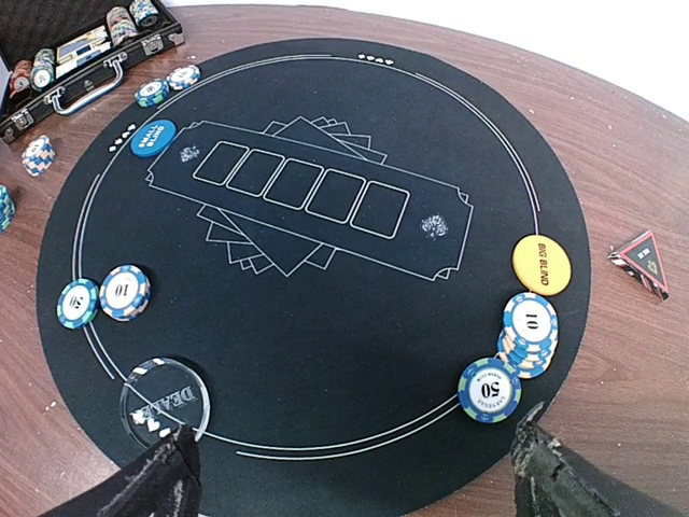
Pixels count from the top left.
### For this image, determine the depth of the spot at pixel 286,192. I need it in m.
About 0.276 meters.

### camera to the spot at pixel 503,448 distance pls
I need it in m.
About 0.185 meters.

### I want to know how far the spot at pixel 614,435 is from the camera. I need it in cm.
About 18.4 centimeters.

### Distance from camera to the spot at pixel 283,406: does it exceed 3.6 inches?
Yes.

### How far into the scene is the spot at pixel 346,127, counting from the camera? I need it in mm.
About 313 millimeters.

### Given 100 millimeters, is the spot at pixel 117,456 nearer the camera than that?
No.

